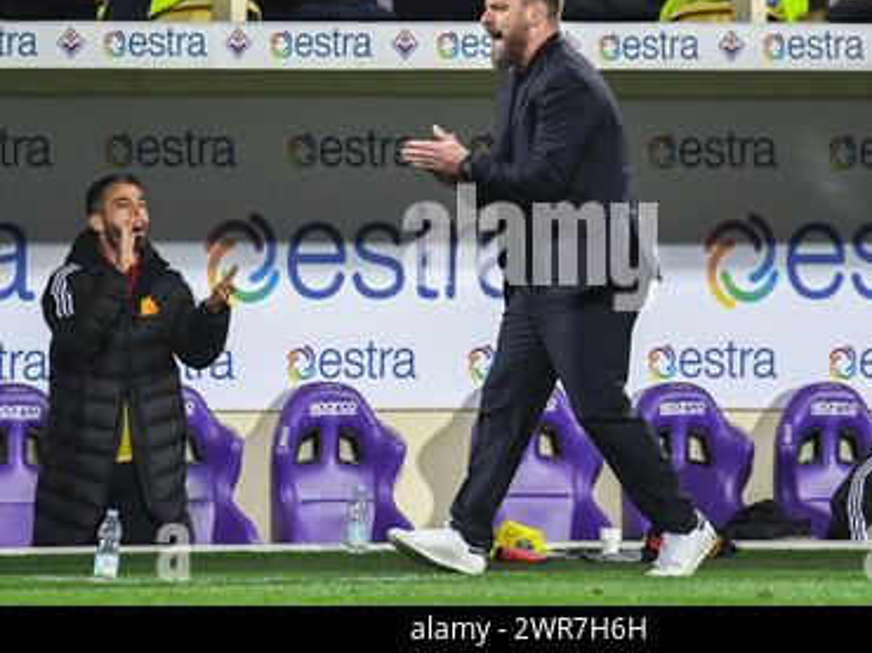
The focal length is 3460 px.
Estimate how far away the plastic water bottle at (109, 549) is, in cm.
1143.0
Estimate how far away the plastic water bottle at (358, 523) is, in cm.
1404.3
